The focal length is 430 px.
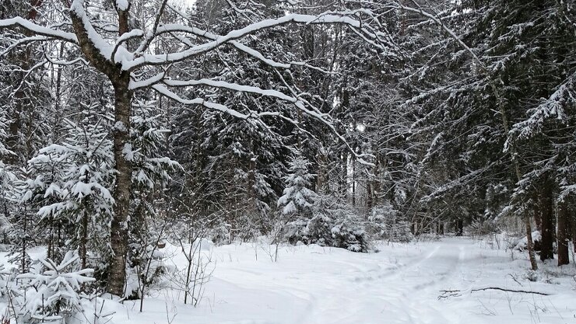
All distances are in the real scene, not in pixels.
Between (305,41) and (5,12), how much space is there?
13.7 m

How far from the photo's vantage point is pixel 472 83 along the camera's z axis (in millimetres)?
12558

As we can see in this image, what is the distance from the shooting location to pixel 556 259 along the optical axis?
1434 centimetres

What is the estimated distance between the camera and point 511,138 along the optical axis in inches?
381

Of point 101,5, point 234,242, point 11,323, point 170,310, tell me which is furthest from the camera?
point 234,242

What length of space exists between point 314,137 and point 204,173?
47.1ft

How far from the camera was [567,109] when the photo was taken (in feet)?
35.9

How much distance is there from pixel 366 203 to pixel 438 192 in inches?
501

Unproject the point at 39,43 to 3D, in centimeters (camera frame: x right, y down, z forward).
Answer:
(-483, -230, 792)

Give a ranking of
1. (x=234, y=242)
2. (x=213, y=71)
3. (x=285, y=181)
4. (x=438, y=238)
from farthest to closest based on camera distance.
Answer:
(x=438, y=238), (x=285, y=181), (x=213, y=71), (x=234, y=242)

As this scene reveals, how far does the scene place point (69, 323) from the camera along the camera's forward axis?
3.53 meters

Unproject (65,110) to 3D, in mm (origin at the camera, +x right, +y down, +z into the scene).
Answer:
(-6911, -1597, 12725)

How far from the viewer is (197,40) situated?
6.22 meters

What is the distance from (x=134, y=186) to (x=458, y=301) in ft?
18.1

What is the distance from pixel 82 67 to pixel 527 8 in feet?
35.0

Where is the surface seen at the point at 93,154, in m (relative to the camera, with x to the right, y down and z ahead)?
(-2.25, -0.09, 4.73)

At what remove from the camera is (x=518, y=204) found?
35.0 feet

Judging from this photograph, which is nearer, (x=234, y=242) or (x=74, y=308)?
(x=74, y=308)

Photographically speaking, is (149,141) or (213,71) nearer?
(149,141)

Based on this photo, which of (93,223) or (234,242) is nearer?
(93,223)

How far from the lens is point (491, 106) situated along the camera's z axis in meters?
12.3

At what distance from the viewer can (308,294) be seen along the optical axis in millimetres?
6622

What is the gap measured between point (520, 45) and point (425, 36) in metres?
9.30
